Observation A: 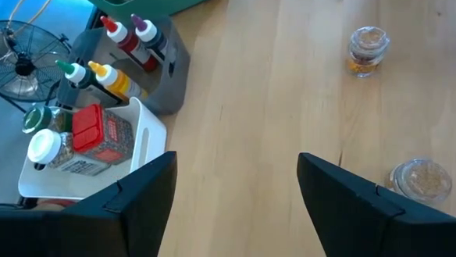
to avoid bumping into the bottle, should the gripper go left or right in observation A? right
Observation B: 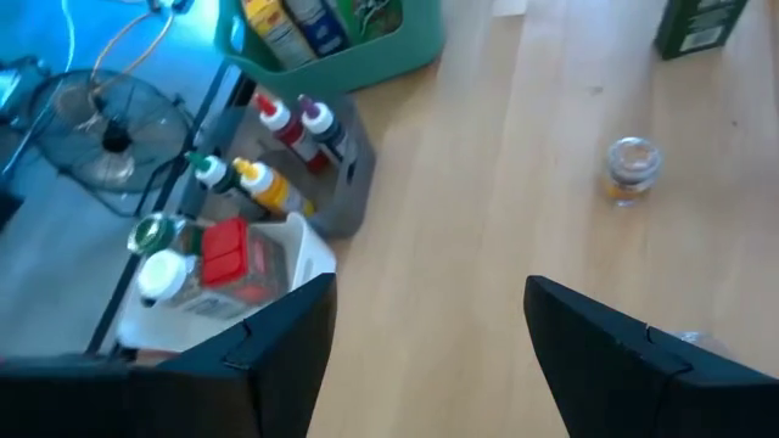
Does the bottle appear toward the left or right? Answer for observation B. left
